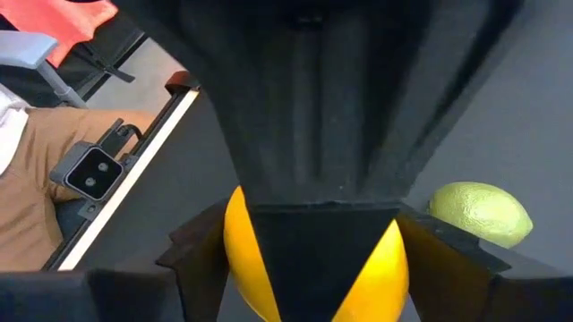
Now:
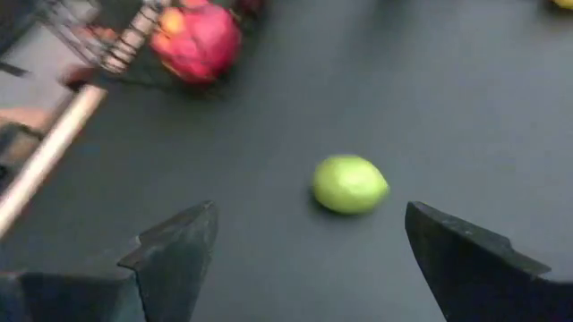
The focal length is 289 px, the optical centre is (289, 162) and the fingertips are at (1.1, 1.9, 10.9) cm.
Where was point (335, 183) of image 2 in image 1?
[461, 215]
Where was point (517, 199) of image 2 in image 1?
out of view
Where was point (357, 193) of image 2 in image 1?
[491, 229]
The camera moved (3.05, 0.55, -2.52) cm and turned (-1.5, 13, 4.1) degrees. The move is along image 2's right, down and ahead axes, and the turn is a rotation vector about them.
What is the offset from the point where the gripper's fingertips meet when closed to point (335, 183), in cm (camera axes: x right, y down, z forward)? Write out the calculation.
Same point in image 1: (461, 215)
Lens distortion: small
With the camera's turn undone = (461, 215) rotated by (1.5, -13, -4.1) degrees = (384, 193)
Disparity in x = 384 - 335 = 49 px
Pixels from centre = 384 - 289 = 95 px
Depth = (focal length * move right - pixels from centre * move ahead) / disparity = (289 * 3.05 - 95 * (-2.52)) / 49 = (881.45 - (-239.4)) / 49 = 1120.85 / 49 = 22.9 cm
Right of the camera = (x - centre x) * depth / focal length = (335 - 289) * 22.9 / 289 = 3.6 cm
Down from the camera = (y - centre y) * depth / focal length = (183 - 162) * 22.9 / 289 = 1.7 cm
From the fingertips = (right, down, depth) - fingertips = (3.6, 1.7, 22.9) - (1.1, 1.9, 10.9) = (2.5, -0.2, 12.0) cm
Would closing now pinch that exact spot? no
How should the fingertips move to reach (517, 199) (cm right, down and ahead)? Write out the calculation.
Same point in image 1: out of view, so can't triangulate
Depth ≈ 25.3 cm
Right of the camera ≈ 20.2 cm
Down from the camera ≈ 3.3 cm
From the fingertips = (right, down, depth) - fingertips = (20.2, 3.3, 25.3) - (1.1, 1.9, 10.9) = (19.1, 1.4, 14.4) cm
Would closing now pinch that exact spot? no
